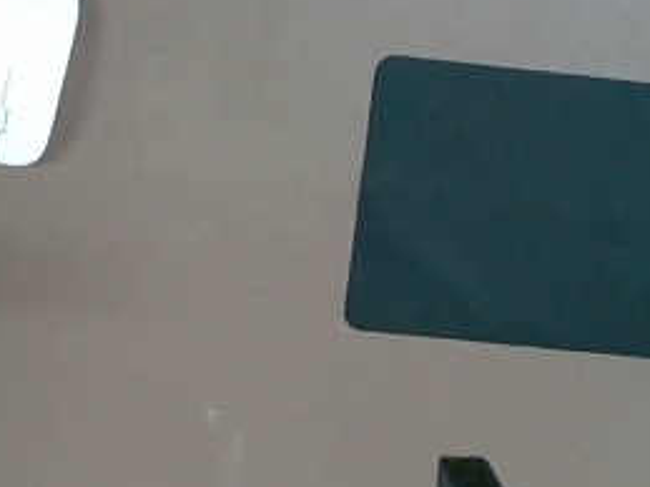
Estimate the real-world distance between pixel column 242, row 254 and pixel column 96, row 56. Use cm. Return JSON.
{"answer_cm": 14.2}

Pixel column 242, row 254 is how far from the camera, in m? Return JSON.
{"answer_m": 0.570}

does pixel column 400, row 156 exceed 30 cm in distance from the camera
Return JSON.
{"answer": true}

